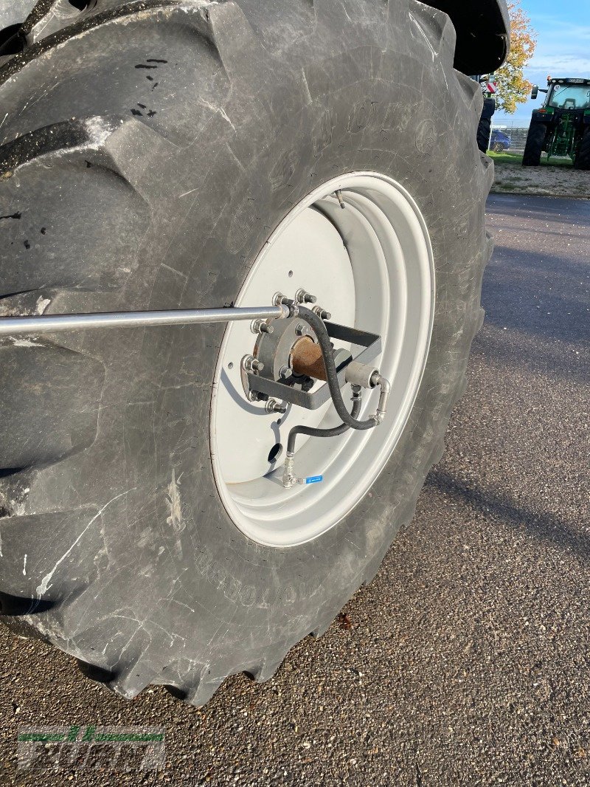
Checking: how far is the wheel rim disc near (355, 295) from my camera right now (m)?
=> 2.769 m
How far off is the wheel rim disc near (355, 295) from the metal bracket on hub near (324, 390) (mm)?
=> 577 mm
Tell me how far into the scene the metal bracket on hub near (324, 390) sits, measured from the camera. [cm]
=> 227.4 cm
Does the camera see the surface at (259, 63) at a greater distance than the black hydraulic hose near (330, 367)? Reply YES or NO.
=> NO
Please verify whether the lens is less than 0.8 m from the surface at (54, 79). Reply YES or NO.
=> NO
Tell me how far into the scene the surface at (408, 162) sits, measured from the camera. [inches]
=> 91.2 in
